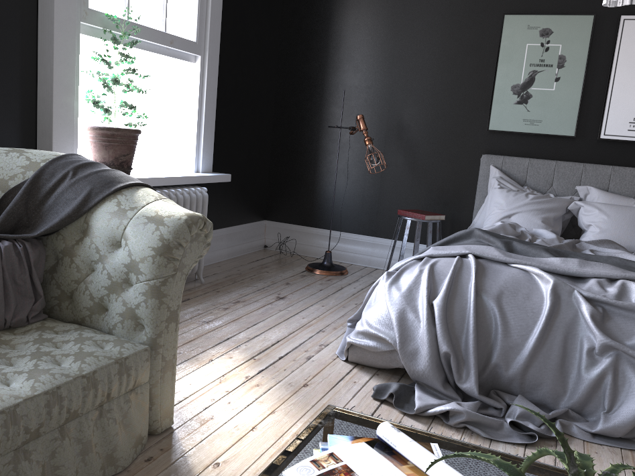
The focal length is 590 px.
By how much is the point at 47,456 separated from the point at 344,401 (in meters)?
1.50

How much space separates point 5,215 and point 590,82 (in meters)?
4.93

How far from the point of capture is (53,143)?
3693 millimetres

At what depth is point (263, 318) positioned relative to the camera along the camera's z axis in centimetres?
427

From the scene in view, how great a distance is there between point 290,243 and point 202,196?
1.93 metres

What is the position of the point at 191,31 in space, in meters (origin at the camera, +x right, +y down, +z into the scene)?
(-1.04, -1.70, 4.91)

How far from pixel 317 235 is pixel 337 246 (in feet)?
0.86

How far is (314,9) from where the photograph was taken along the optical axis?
6.30m

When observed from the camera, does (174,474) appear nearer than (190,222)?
Yes

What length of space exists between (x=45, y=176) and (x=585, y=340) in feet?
8.88

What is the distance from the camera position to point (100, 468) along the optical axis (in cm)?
215

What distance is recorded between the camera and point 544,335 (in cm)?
309

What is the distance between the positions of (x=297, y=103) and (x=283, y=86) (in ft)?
0.81

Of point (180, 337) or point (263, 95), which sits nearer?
point (180, 337)

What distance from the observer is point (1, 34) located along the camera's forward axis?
3406 millimetres

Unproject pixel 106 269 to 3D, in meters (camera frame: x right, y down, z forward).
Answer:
(-0.89, 0.13, 2.49)

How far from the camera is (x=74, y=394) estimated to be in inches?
79.8

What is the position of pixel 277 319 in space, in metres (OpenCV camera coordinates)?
(-0.29, 0.59, 4.27)

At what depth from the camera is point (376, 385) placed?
312cm

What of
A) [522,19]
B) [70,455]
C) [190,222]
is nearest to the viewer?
[70,455]

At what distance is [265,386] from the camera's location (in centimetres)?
312

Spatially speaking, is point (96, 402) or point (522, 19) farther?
point (522, 19)

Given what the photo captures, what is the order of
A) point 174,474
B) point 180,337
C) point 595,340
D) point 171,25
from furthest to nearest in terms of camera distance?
1. point 171,25
2. point 180,337
3. point 595,340
4. point 174,474
